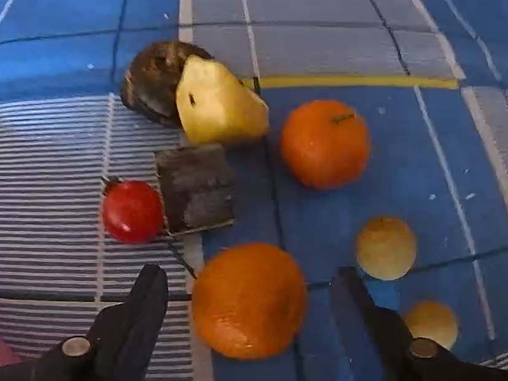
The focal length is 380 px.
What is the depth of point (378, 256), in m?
0.138
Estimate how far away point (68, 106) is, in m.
0.181
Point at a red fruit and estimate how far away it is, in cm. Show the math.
Location: (132, 204)
Edge pixels: (132, 180), (132, 243)
Size in pixels = 243 - 180 = 63 px
Actual size ≈ 2.4 cm
Depth = focal length × actual size / size in pixels = 380 × 2.4 / 63 = 14.5 cm
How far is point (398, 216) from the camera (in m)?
0.167
